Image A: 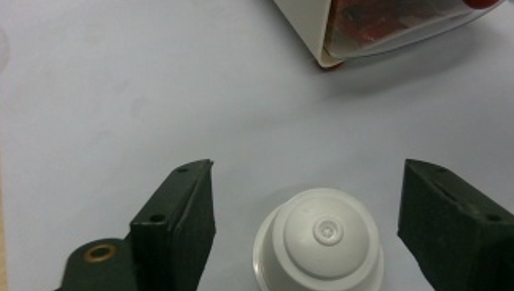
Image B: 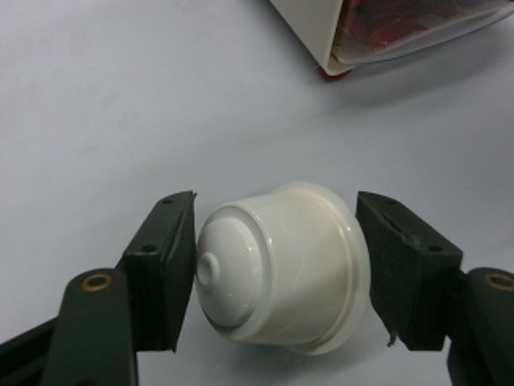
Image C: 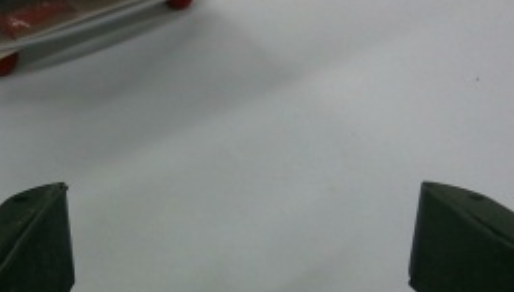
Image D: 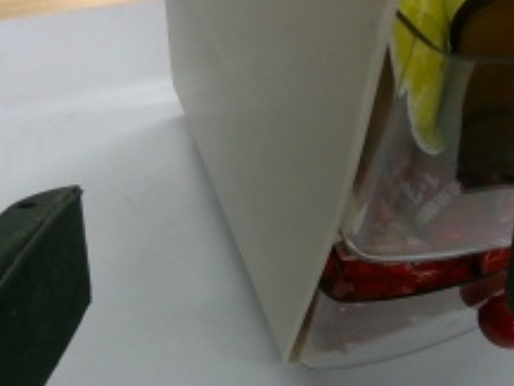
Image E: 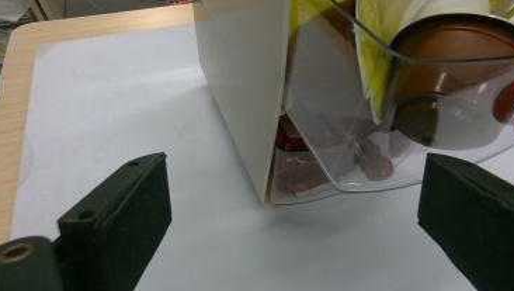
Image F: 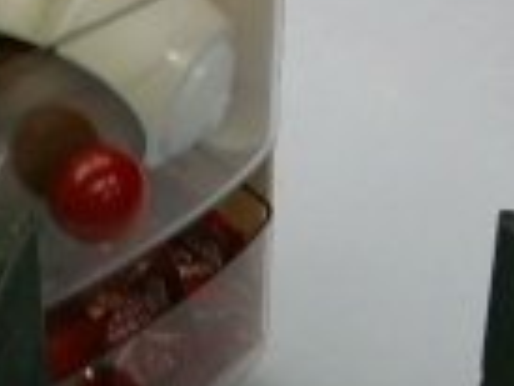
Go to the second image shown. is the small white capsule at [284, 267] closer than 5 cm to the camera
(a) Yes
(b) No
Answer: b
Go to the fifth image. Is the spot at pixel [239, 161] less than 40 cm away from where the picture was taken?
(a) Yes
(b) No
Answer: a
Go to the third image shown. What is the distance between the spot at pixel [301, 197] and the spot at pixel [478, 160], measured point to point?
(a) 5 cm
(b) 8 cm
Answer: b
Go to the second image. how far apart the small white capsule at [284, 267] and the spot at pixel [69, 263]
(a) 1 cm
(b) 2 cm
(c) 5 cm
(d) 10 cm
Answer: d
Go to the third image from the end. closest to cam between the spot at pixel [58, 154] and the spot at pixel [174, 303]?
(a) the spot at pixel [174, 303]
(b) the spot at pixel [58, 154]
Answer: a
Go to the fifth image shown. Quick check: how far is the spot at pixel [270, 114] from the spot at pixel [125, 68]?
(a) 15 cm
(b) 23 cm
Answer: b
